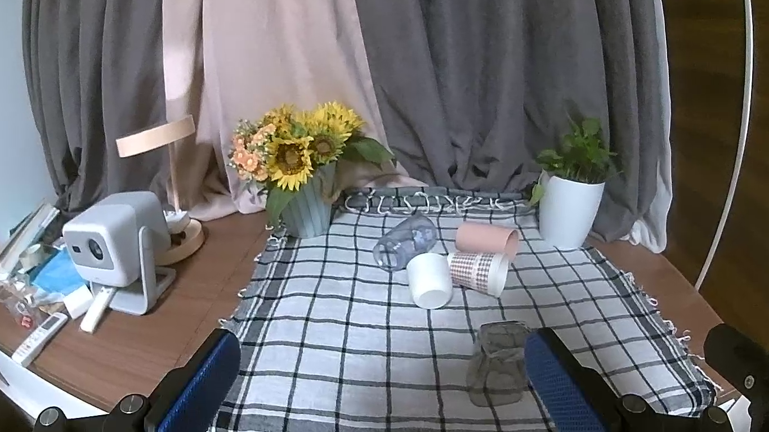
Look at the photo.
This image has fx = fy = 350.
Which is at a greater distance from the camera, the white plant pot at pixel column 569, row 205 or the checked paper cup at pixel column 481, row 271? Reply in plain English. Of the white plant pot at pixel column 569, row 205 and the checked paper cup at pixel column 481, row 271, the camera is farther from the white plant pot.
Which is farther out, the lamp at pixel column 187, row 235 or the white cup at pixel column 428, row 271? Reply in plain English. Of the lamp at pixel column 187, row 235 and the white cup at pixel column 428, row 271, the camera is farther from the lamp.
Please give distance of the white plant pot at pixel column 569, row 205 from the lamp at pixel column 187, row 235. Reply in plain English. The direct distance between the white plant pot at pixel column 569, row 205 and the lamp at pixel column 187, row 235 works out to 79.7 centimetres.
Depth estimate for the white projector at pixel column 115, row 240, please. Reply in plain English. The depth of the white projector at pixel column 115, row 240 is 41.4 centimetres.
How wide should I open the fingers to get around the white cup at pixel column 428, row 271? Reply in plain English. A gripper closing on the white cup at pixel column 428, row 271 needs an opening of about 6.4 centimetres.
